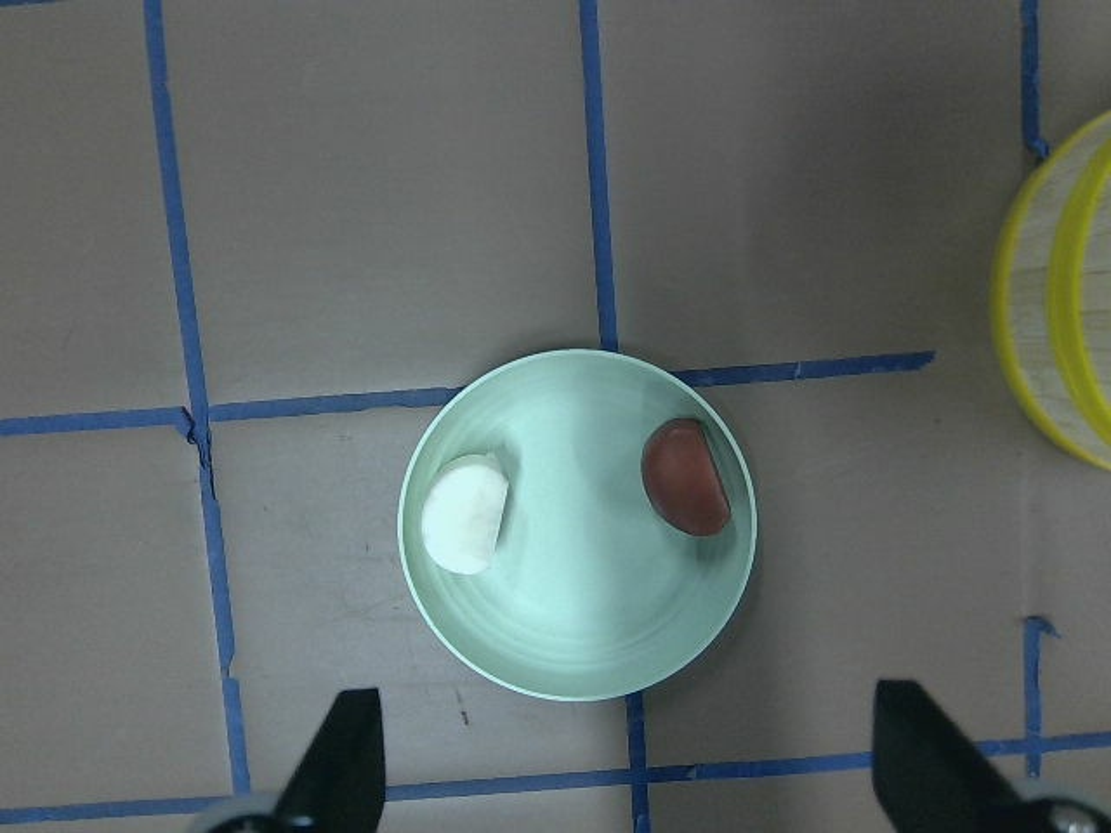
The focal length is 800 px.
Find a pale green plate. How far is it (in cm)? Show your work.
Pixel: (599, 599)
Edges: (400, 525), (756, 525)
Apparent size = 756 - 400 = 356 px
Real size: about 19.9 cm
Distance from the camera = focal length * real size / apparent size = 800 * 19.9 / 356 = 44.7 cm
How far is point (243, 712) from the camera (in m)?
0.48
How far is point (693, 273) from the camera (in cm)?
46.1
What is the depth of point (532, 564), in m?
0.47
